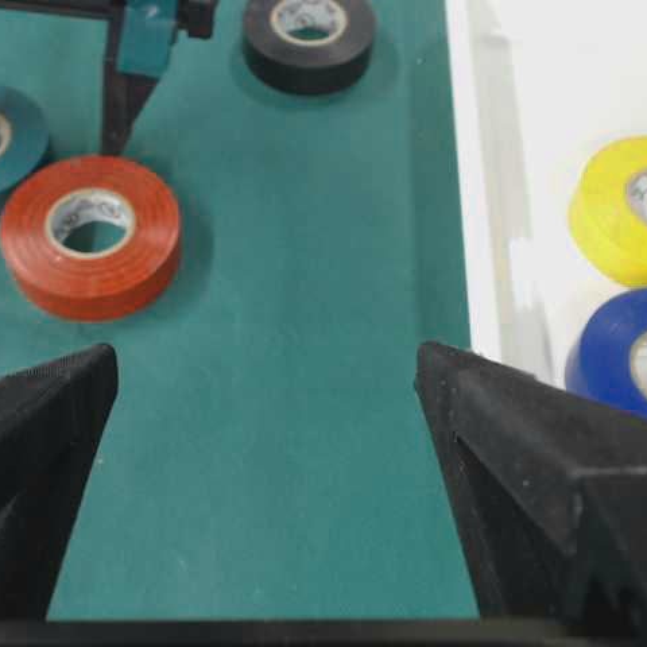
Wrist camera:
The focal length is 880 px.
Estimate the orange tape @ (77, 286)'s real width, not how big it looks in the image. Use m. 0.071 meters
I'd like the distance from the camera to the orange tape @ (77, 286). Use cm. 34.1 centimeters
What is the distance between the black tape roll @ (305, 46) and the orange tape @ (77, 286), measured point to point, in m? 0.165 meters
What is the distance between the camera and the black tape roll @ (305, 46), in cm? 41.3 centimeters
